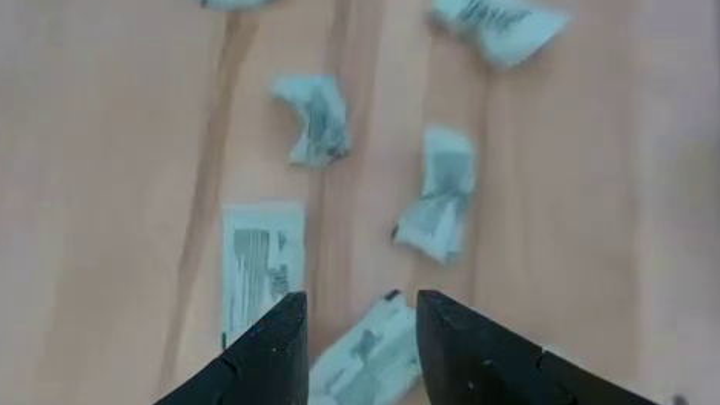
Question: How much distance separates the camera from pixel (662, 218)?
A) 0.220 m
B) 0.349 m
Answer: A)

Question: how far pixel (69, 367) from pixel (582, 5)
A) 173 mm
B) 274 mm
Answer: B)

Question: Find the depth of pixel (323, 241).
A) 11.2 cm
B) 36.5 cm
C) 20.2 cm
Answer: C)

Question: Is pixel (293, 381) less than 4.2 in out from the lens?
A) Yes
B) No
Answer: A)

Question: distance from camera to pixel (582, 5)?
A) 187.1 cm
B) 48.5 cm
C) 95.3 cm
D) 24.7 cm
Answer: D)

